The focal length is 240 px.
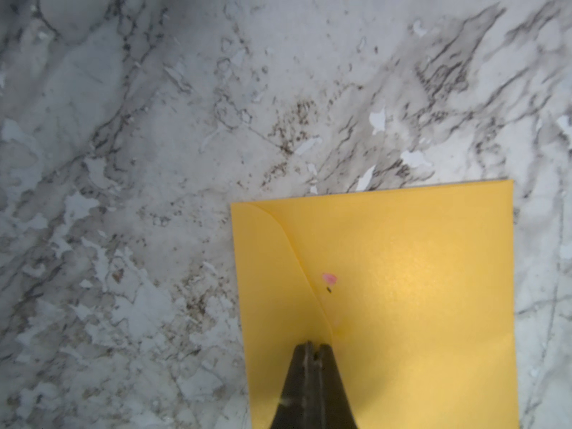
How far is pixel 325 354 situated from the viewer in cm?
8.4

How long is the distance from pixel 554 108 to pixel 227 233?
0.399 feet

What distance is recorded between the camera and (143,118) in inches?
3.62

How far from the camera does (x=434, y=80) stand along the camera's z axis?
0.079 metres

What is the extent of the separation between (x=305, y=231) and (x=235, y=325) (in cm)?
4.3

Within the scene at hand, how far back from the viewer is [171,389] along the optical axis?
0.098 m

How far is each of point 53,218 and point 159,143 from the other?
4.9cm

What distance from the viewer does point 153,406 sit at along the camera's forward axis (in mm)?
99

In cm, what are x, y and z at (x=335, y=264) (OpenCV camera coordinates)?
(1.8, 1.7, 8.4)

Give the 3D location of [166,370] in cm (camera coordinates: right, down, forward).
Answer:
(-4.6, 5.7, 9.8)

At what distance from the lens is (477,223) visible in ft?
0.257

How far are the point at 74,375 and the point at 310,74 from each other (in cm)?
14.1

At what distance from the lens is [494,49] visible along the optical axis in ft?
0.249

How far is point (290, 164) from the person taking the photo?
0.087 metres

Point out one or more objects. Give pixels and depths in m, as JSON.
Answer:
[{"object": "yellow envelope", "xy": [407, 278], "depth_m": 0.082}]
